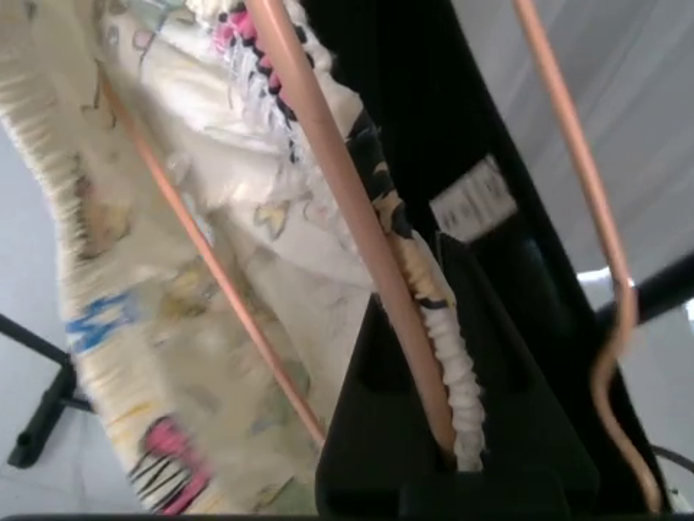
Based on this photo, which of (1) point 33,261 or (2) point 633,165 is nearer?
(2) point 633,165

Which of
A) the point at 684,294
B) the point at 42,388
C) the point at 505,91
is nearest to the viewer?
the point at 684,294

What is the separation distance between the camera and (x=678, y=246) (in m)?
1.046

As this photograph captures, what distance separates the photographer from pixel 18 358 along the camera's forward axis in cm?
105.3

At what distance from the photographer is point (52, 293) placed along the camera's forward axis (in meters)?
1.123

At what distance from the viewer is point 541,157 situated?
0.948 metres

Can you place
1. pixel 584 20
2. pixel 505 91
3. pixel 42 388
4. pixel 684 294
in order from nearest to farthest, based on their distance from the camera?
pixel 684 294, pixel 584 20, pixel 505 91, pixel 42 388

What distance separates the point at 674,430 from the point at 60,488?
1.378 meters

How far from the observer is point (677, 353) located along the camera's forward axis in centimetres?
116.9

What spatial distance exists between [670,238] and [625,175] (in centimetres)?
25.2

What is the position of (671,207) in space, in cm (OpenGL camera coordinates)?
(70.1, 11.5, -95.2)

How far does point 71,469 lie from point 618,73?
1.255m

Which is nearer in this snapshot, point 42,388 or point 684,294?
point 684,294

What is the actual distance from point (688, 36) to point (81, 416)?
129.4 centimetres

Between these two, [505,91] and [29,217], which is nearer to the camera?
[505,91]

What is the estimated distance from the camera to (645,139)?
2.707ft

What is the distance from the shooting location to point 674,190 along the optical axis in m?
0.907

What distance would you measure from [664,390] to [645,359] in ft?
0.279

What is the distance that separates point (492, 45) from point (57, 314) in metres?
1.074

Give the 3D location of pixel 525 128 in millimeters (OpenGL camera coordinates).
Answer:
(351, 261, -893)

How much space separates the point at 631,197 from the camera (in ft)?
3.178

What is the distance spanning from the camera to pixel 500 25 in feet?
2.440

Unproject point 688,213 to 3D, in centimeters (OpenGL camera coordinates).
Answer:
(74.1, 10.2, -95.1)
